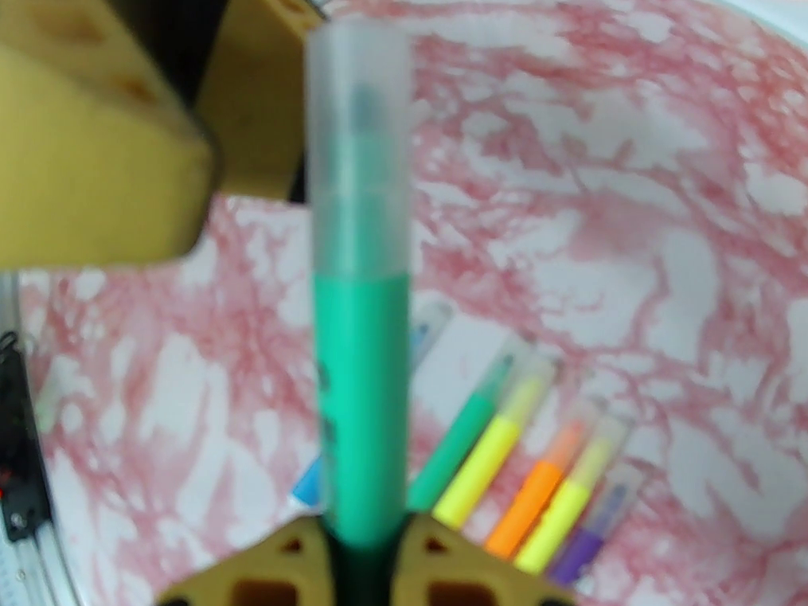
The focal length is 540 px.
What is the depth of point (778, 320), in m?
0.216
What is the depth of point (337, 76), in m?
0.066
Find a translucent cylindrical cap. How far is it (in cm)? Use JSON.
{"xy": [357, 62], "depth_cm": 6.6}
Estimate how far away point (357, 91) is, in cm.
6.7
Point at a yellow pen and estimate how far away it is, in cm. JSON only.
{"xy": [533, 382], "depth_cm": 25.2}
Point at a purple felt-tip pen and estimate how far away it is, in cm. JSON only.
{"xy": [622, 484], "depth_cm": 21.1}
